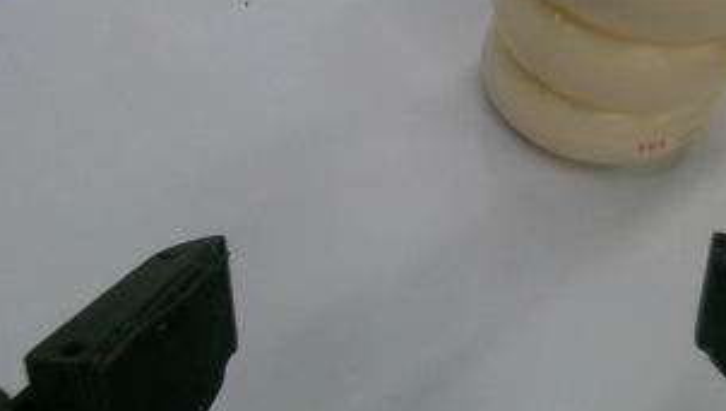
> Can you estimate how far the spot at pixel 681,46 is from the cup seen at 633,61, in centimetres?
1.4 cm.
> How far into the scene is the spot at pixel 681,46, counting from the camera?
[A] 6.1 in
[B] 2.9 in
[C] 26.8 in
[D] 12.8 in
[A] 6.1 in
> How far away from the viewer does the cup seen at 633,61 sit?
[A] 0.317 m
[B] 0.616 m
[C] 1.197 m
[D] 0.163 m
[D] 0.163 m
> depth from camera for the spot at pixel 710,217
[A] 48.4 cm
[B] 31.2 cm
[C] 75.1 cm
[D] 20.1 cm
[D] 20.1 cm
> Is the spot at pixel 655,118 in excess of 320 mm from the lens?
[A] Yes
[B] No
[B] No
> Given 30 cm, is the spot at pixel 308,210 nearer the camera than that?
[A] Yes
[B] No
[A] Yes
